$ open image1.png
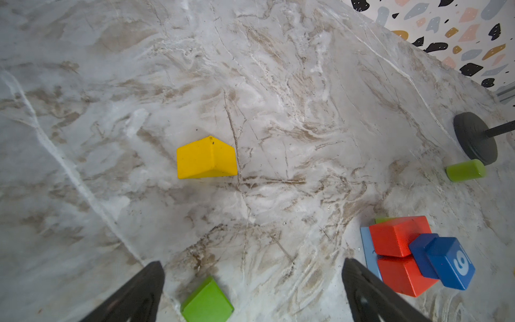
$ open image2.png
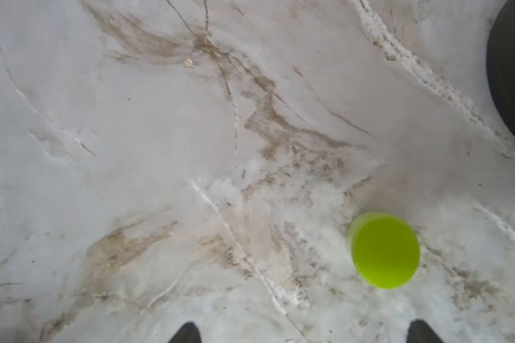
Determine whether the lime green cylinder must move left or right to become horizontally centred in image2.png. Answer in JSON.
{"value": "left"}
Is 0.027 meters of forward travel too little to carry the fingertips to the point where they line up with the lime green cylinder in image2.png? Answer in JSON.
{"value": true}
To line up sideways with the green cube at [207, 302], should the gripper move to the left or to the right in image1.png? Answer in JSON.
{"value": "left"}
